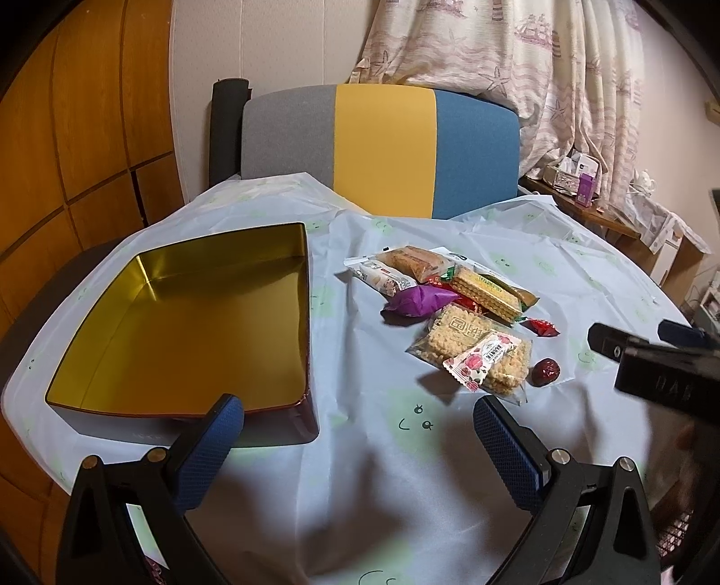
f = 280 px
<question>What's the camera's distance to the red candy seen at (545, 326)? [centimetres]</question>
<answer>27.5 cm</answer>
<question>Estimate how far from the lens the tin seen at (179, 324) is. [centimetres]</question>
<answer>28.5 cm</answer>
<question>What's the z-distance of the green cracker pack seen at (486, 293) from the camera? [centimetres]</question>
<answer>28.4 cm</answer>
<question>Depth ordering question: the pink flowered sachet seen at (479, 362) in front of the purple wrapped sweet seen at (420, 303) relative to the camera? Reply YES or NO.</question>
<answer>YES</answer>
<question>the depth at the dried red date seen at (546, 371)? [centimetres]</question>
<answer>21.8 cm</answer>
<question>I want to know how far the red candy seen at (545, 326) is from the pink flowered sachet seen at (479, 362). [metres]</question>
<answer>0.151 m</answer>
